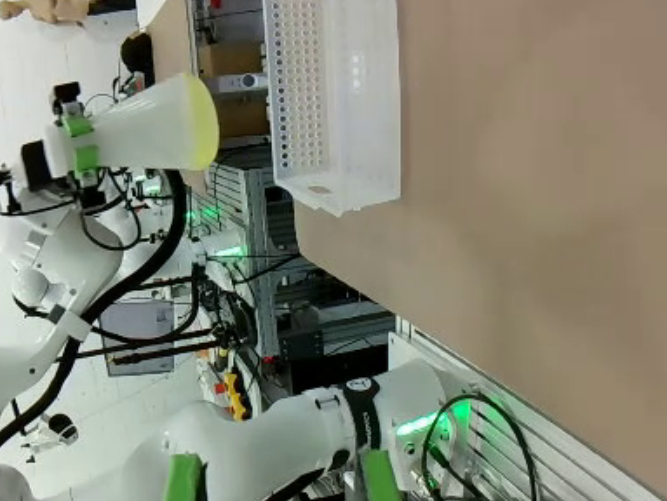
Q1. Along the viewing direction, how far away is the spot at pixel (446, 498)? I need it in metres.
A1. about 0.832 metres

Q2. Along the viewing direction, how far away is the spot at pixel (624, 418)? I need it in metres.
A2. about 0.399 metres

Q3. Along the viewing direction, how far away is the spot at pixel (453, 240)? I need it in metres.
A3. about 0.586 metres

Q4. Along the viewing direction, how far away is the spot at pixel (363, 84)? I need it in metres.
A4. about 0.605 metres

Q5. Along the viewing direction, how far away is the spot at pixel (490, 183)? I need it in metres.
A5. about 0.519 metres

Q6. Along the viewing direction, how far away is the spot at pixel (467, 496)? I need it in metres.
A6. about 0.809 metres

